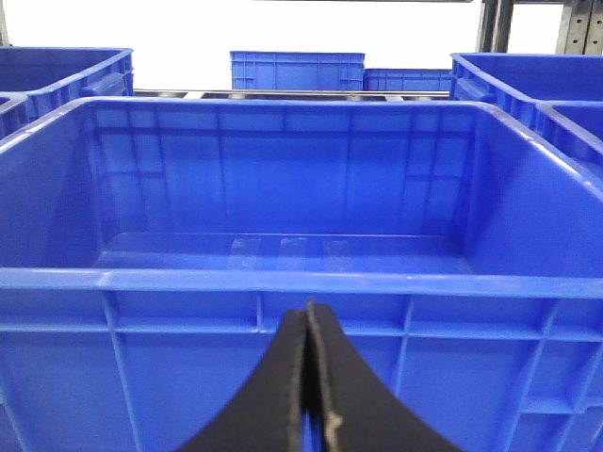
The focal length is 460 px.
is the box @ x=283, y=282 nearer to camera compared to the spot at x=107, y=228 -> Yes.
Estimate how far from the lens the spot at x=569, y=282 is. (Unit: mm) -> Roughly 201 mm from the viewpoint.
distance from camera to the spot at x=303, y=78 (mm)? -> About 1363 mm.
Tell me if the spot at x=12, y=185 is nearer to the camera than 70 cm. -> Yes.
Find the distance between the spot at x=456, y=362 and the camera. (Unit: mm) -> About 225 mm from the camera.
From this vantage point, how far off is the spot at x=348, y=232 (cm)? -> 52.8 cm from the camera.
